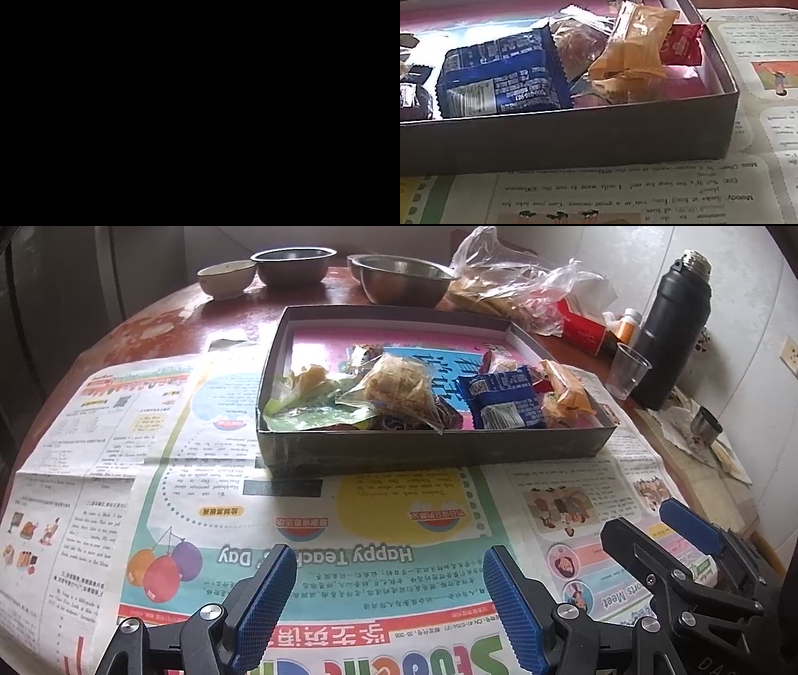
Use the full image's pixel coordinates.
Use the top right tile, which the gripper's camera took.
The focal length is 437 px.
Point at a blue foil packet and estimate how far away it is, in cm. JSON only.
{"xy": [503, 76], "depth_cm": 22.1}
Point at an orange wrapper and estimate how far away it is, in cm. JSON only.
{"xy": [632, 51], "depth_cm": 20.7}
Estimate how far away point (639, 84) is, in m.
0.214
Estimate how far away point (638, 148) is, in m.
0.213
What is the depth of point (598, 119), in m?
0.201
